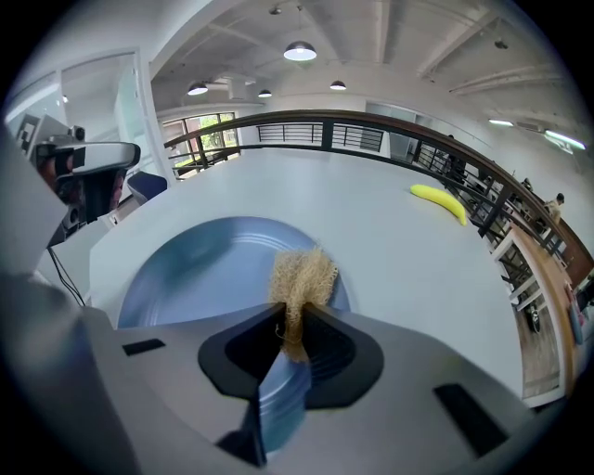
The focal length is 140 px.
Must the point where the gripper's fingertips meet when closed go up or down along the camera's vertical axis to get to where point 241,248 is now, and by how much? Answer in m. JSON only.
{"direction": "up", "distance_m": 0.033}

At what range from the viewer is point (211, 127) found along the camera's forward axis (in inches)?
39.29

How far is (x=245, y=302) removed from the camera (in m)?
0.149

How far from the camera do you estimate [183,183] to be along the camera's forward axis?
1.465 feet

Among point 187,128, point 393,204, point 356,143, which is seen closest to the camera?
point 393,204

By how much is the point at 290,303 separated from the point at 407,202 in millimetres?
405

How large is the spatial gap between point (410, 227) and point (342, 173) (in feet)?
0.996

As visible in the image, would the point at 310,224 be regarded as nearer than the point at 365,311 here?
No

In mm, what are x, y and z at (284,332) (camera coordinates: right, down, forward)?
(-10, 77, 98)

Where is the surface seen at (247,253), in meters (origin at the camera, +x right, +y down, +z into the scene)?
(-0.072, 0.027, 0.196)

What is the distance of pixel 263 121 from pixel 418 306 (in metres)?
1.172

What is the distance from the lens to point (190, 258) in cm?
18.0

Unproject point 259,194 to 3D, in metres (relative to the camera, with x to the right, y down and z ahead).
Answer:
(-0.093, -0.101, 0.336)

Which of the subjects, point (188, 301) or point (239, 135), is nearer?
point (188, 301)

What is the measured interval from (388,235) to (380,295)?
0.126 m

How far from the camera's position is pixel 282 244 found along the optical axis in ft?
0.667

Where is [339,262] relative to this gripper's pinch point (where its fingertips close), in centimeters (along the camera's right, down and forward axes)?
(6.6, -1.5, 8.1)

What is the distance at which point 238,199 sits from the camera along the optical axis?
0.320 m

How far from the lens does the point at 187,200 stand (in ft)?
1.090

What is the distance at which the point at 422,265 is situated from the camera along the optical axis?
179 mm

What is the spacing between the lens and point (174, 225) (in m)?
0.253

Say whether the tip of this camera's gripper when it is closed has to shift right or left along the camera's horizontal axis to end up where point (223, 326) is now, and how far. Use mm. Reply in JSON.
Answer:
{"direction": "left", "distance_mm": 33}

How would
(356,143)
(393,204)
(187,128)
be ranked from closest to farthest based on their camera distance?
(393,204), (187,128), (356,143)

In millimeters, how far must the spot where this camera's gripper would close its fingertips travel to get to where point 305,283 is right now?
20

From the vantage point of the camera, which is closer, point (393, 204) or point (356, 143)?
point (393, 204)

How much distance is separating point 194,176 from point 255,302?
0.604 meters

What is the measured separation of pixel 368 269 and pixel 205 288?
0.218 m
